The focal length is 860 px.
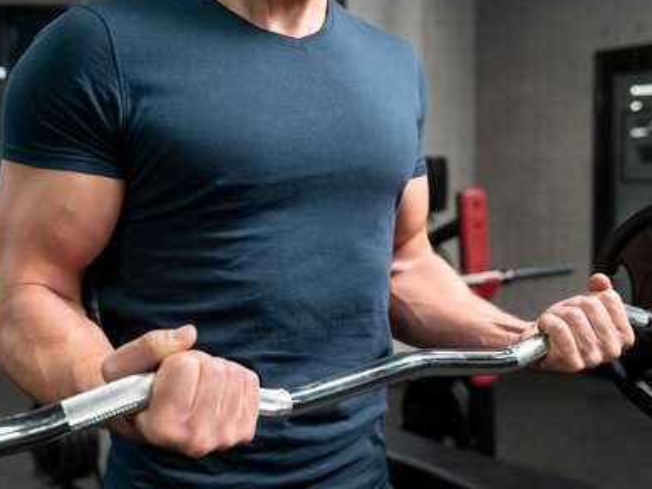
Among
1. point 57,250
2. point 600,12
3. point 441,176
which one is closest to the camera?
point 57,250

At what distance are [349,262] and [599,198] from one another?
441cm

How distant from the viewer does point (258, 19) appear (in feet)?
3.08

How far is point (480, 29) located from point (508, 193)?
1125 millimetres

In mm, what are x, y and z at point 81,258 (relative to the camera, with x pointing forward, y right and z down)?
(856, -245, 14)

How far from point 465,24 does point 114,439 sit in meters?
5.13

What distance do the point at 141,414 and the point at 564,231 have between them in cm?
495

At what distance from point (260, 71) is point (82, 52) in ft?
0.60

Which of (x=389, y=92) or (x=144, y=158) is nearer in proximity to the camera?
(x=144, y=158)

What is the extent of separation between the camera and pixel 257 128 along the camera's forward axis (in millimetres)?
868

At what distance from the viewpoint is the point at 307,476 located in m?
0.92

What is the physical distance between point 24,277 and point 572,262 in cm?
475

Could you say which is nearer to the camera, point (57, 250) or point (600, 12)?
point (57, 250)

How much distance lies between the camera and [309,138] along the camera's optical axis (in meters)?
0.90

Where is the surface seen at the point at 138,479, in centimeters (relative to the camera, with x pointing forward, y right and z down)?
(91, -20, 25)

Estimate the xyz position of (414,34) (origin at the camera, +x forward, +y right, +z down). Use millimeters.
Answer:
(4994, 509, -1208)

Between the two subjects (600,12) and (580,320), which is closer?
(580,320)

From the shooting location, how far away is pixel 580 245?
5.21 meters

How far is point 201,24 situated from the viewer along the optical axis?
902 millimetres

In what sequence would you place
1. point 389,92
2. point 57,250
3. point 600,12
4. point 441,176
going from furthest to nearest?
point 600,12 → point 441,176 → point 389,92 → point 57,250

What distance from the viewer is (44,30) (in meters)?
0.87

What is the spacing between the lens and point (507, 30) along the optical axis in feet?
18.3

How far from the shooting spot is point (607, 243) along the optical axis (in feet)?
3.84
